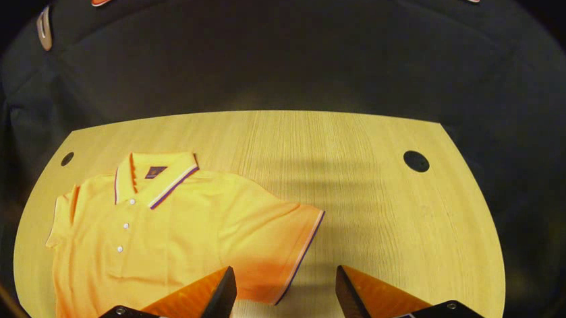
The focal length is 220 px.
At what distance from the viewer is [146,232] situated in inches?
9.39

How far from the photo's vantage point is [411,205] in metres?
0.262

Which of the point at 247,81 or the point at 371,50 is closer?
the point at 371,50

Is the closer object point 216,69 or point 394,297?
point 394,297

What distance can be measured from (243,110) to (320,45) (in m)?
0.221

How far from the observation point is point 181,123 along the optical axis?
424 mm

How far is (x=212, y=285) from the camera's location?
10.4cm

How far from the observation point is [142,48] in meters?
0.290

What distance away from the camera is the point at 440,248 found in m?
0.205

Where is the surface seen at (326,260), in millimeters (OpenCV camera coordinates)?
(49, 129, 215)

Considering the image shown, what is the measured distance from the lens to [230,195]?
0.284m

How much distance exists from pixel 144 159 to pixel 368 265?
0.409m

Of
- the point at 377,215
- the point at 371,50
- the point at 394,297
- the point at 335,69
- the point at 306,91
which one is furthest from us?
the point at 306,91

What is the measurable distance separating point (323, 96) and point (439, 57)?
0.825 ft

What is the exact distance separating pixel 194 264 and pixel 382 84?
44.1cm

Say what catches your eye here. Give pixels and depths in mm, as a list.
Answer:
- wooden table (361, 214): 258 mm
- yellow polo shirt (150, 234): 235 mm

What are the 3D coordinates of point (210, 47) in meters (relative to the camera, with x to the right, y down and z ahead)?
(-0.120, -0.220, 0.309)

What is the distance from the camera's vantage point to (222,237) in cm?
24.0
